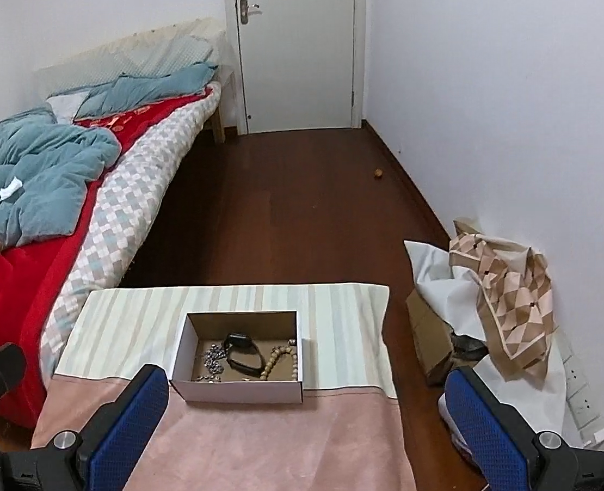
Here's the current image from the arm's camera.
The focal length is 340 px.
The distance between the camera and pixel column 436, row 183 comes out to 141 centimeters.
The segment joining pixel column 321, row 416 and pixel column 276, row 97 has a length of 233 centimeters.
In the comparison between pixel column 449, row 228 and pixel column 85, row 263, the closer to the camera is pixel column 85, row 263.
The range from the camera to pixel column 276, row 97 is 232 centimeters.
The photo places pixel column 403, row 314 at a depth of 113 centimeters.
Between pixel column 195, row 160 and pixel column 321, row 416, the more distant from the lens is pixel column 195, row 160.
